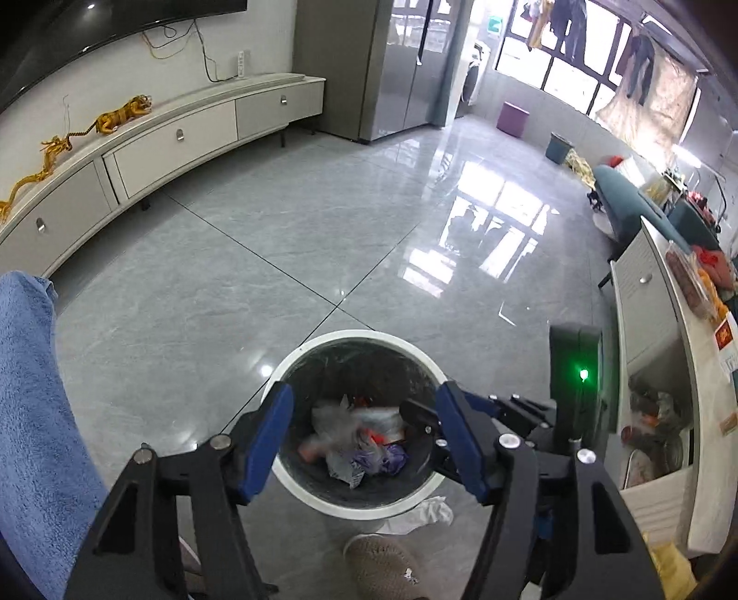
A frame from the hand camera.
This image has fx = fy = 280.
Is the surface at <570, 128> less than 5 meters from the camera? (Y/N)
Y
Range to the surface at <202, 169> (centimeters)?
112.5
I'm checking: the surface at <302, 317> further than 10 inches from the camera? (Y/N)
Y
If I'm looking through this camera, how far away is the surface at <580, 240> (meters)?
1.254
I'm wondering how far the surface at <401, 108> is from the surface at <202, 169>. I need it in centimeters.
121.2
